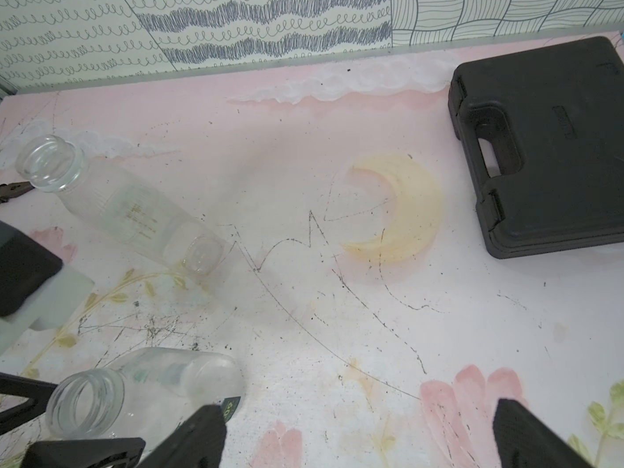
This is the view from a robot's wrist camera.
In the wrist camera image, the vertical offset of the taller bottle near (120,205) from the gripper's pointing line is 0.2 centimetres up.
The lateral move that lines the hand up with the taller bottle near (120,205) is 21.1 centimetres to the left.
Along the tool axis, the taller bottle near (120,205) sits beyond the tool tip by 18.6 centimetres.
